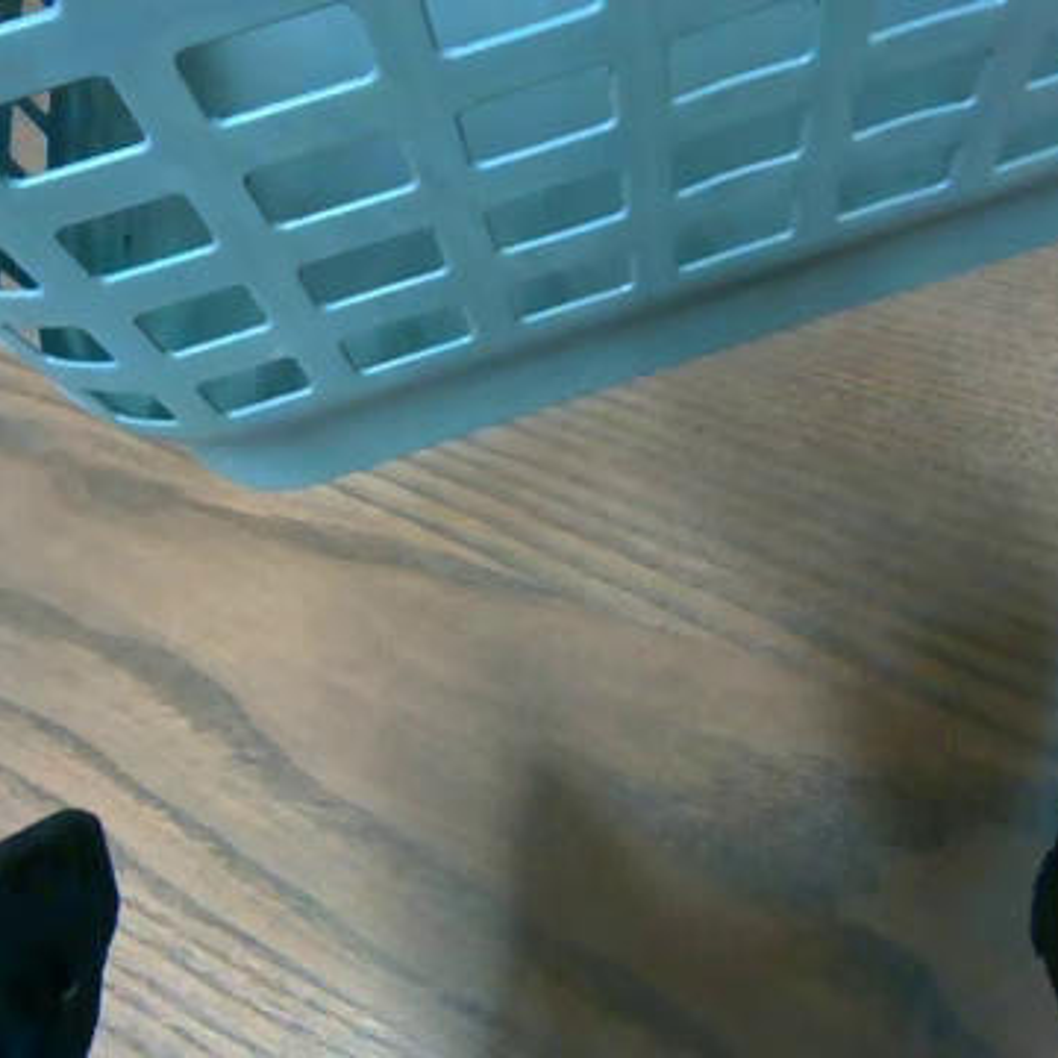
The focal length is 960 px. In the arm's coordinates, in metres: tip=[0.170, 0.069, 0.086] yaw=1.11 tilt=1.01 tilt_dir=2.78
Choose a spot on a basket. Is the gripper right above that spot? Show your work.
Basket: pixel (336, 224)
Going straight down, the gripper lands at: (640, 980)
Offset right in the picture ≈ -0.040 m
Offset up in the picture ≈ 0.108 m
Picture right, in the arm's axes = (cos(yaw), sin(yaw)) = (cos(1.11), sin(1.11)) = (0.445, 0.896)
Picture up, in the arm's axes = (-sin(yaw), cos(yaw)) = (-0.896, 0.445)
Move = offset right × picture right + offset up × picture up = -0.040 × (0.445, 0.896) + 0.108 × (-0.896, 0.445) = (-0.115, 0.012) m
Target = tip + move = (0.170, 0.069) + (-0.115, 0.012) = (0.055, 0.081) m
Length of the move = √((-0.115)² + 0.012²) = 0.116 m
Lined up (within 0.02 m)? 0.116 ≥ 0.02, so no
